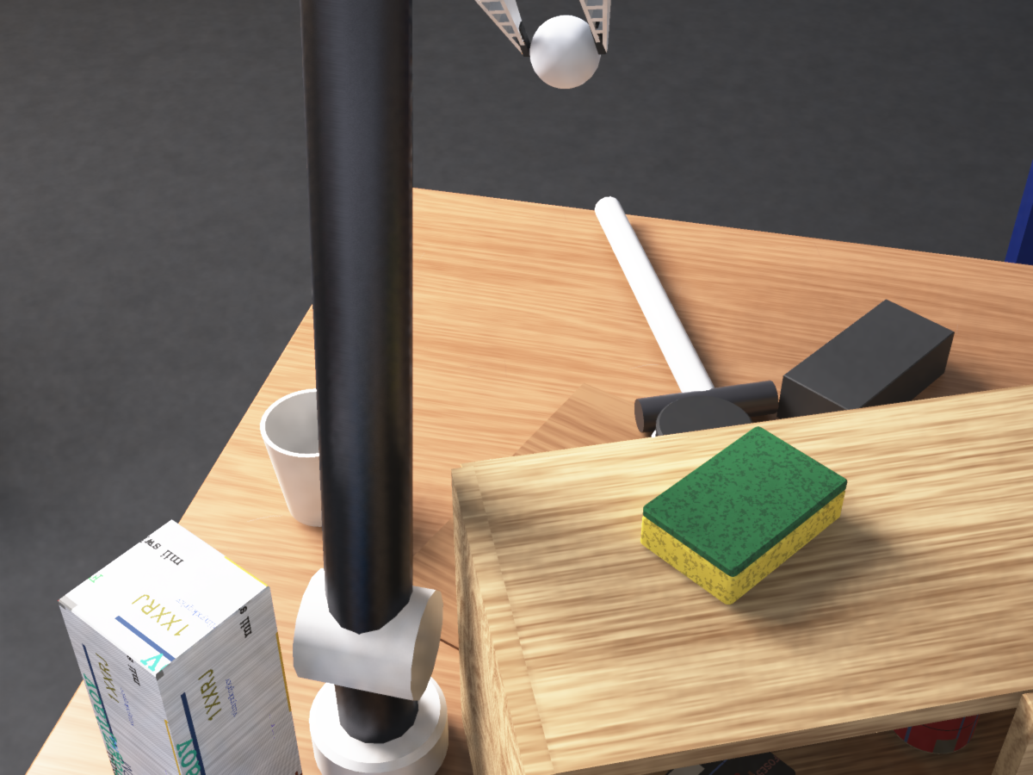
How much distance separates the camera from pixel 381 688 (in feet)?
2.424

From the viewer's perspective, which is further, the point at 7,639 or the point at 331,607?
the point at 7,639

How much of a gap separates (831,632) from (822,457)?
0.397 ft

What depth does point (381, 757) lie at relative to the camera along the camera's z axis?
779mm

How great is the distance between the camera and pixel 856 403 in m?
1.013

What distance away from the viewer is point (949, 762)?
0.800 metres

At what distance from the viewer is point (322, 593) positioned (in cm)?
74.3

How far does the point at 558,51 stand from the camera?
1.042 m

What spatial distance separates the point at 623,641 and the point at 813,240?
73.7cm

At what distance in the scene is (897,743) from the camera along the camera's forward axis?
81.0cm

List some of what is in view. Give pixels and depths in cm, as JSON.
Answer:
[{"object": "box", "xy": [869, 364], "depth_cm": 104.9}, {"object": "sponge", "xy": [742, 513], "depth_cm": 64.2}]

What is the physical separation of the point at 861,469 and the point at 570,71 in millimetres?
473

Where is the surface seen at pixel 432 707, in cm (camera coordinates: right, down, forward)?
(-5.1, 19.3, 80.7)

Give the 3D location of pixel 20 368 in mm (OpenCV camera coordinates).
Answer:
(-847, -33, 2280)

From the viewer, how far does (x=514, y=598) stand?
2.083 feet

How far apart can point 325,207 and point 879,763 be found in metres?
0.472

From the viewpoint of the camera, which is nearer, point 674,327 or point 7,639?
point 674,327

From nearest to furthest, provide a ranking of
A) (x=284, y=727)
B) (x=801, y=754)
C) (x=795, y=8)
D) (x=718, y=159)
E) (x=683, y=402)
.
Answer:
(x=284, y=727) → (x=801, y=754) → (x=683, y=402) → (x=718, y=159) → (x=795, y=8)
